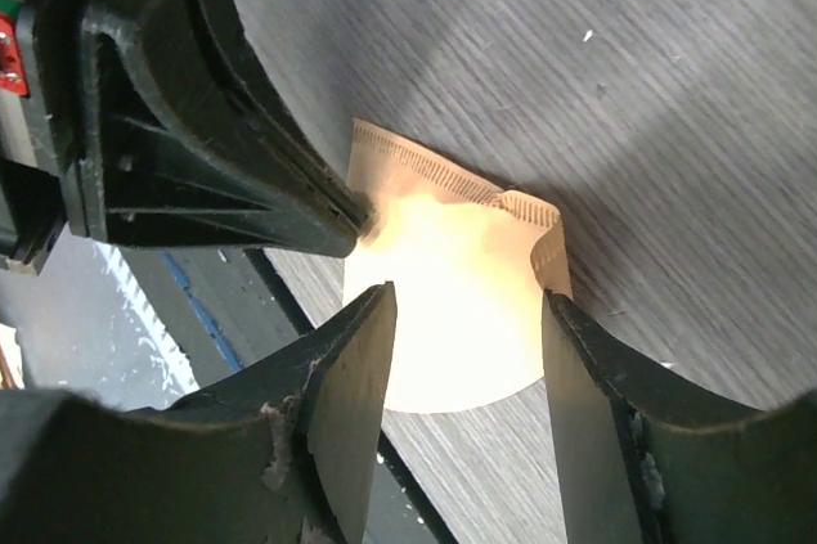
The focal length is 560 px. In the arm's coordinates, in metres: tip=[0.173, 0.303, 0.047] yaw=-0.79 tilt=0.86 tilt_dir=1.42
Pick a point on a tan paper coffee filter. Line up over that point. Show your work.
Tan paper coffee filter: pixel (463, 238)
Where the gripper would land: (524, 272)
Offset right in the image ~ -0.023 m
Offset up in the image ~ 0.008 m
Image right, in the arm's axes = (cos(yaw), sin(yaw)) = (cos(-0.79), sin(-0.79)) = (0.704, -0.710)
Image up, in the arm's axes = (-sin(yaw), cos(yaw)) = (0.710, 0.704)
Move = offset right * image right + offset up * image up = -0.023 * (0.704, -0.710) + 0.008 * (0.710, 0.704) = (-0.011, 0.022) m
Target = tip + move = (0.173, 0.303) + (-0.011, 0.022) = (0.162, 0.325) m
Length of the move = sqrt((-0.011)**2 + 0.022**2) = 0.025 m
Lined up before moving (within 0.02 m)? 0.025 >= 0.02, so no
